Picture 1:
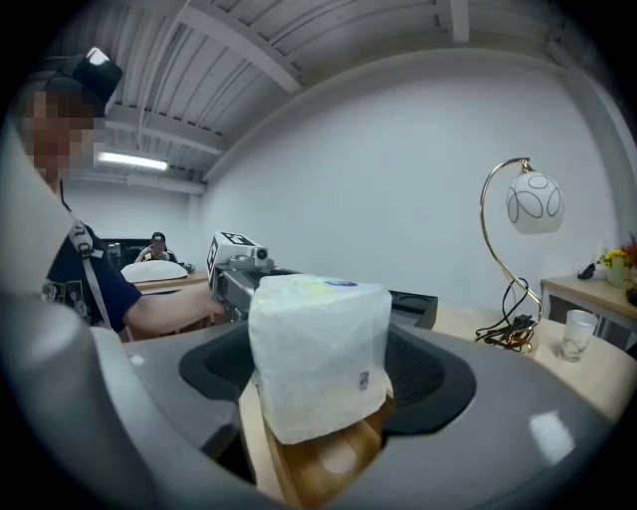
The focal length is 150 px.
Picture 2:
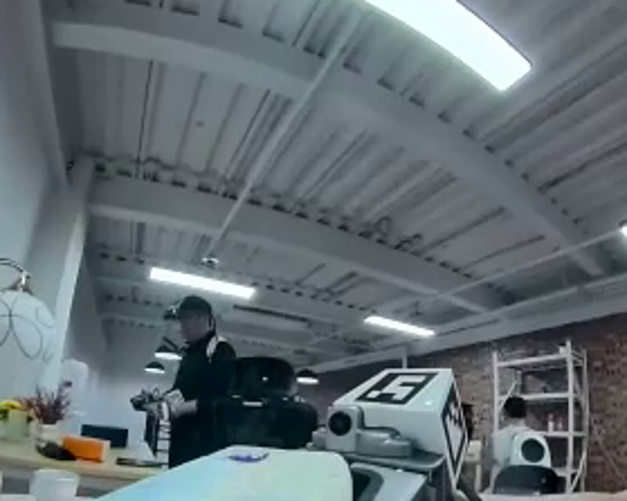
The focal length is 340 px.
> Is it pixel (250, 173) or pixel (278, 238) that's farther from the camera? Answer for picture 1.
Pixel (250, 173).
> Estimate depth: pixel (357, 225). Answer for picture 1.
3.4 feet.
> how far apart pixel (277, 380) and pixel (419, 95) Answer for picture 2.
6.5 feet.
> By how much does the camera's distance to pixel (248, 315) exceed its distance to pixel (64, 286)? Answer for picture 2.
7.6 feet.
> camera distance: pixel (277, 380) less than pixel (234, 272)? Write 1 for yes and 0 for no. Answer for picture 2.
1
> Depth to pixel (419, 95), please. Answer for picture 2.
7.6 feet.
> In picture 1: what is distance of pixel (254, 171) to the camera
5.3 feet.
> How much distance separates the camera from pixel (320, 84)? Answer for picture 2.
6.3 feet.
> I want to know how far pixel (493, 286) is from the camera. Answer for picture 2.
14.3 feet.
